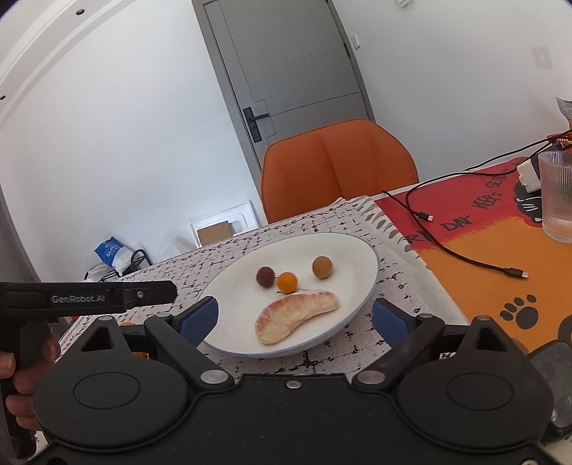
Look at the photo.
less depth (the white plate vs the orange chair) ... The white plate
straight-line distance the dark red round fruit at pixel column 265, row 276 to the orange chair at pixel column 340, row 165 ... 22.9 inches
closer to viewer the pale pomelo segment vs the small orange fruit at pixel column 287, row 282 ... The pale pomelo segment
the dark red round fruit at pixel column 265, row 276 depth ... 12.7 inches
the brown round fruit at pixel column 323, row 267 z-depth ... 12.1 inches
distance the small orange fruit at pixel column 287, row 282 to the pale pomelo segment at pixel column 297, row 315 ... 2.2 inches
